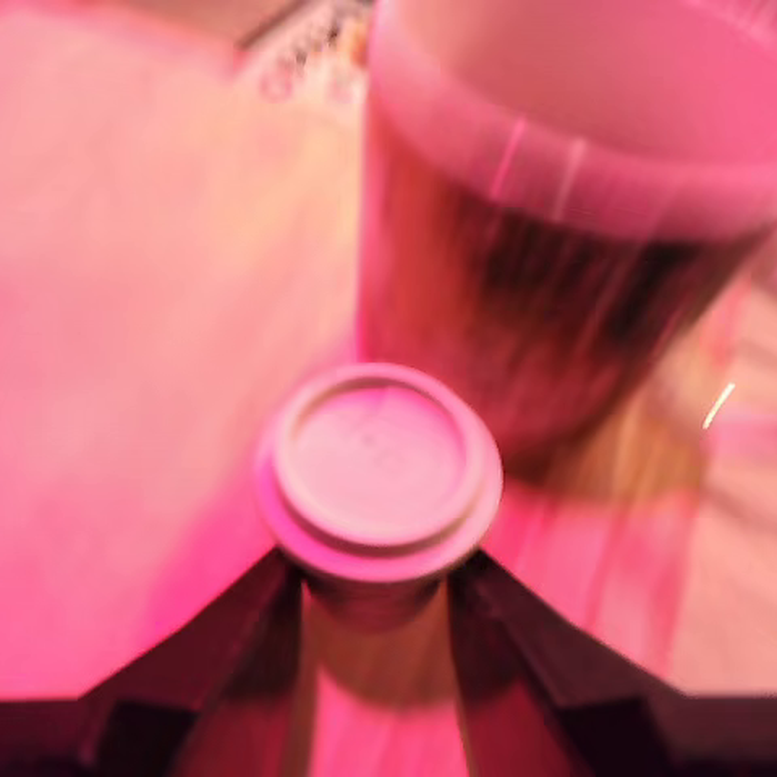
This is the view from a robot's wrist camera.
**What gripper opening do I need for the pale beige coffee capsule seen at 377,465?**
The breadth of the pale beige coffee capsule seen at 377,465 is about 3.1 centimetres.

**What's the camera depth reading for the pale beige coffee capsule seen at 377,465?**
In camera coordinates, the pale beige coffee capsule seen at 377,465 has a depth of 9.5 centimetres.

